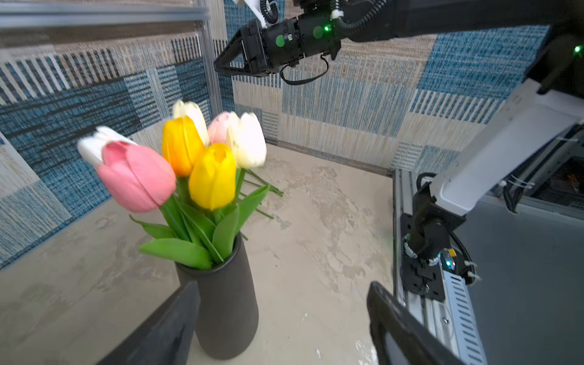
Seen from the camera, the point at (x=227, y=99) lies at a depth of 848 mm.
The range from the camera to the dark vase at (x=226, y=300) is 225 mm.
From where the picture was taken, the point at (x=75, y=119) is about 478 mm away.
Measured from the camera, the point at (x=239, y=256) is 215 mm away.
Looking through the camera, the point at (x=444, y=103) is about 554 mm away.
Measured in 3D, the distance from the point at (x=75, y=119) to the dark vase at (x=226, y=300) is 551 mm.
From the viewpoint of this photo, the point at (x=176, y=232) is 180 mm away.
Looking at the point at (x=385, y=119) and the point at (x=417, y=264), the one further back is the point at (x=385, y=119).
